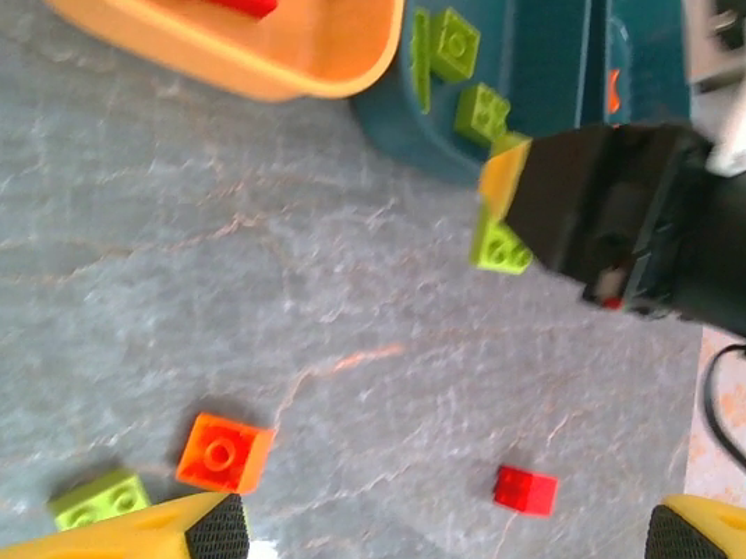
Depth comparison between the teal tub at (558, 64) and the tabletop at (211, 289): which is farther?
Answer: teal tub
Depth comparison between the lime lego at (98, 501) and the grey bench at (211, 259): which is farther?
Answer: grey bench
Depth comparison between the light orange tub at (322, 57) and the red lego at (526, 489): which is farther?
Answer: red lego
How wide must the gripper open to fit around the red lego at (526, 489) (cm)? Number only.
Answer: 3.2
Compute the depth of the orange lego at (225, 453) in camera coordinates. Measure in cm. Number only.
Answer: 26.5
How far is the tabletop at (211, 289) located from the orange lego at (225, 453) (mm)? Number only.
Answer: 82
